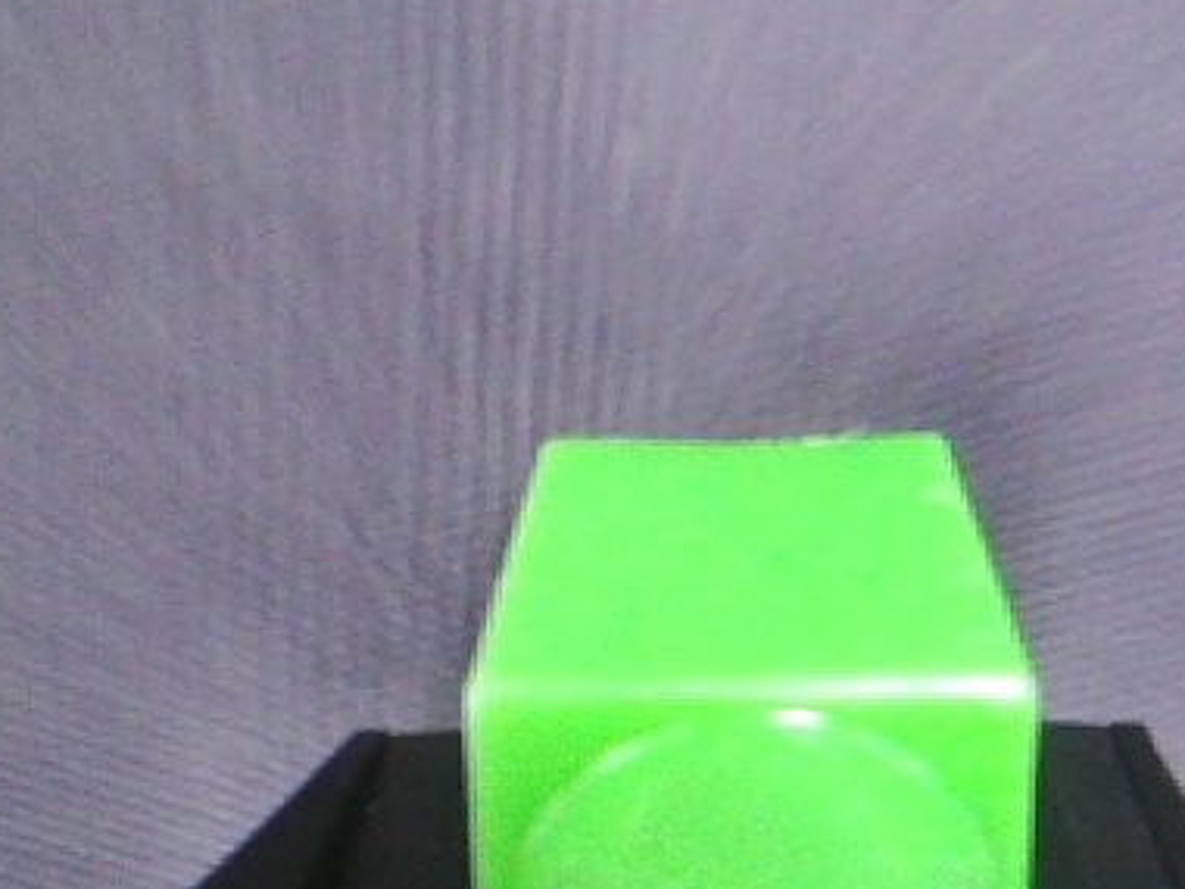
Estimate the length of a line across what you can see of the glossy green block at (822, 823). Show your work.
Real span ≈ 3.1 cm
Endpoints: (472, 823), (1030, 823)
Span in the image = 1030 − 472 = 558 px
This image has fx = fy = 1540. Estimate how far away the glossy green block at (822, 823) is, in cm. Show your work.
Distance = focal length × real span ÷ span in the image = 1540 × 3.1 ÷ 558 = 8.6 cm
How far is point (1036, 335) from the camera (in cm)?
13.4
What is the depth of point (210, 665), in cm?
14.2
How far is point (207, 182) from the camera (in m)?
0.129
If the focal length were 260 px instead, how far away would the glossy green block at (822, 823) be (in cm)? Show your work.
Distance = focal length × real span ÷ span in the image = 260 × 3.1 ÷ 558 = 1.4 cm
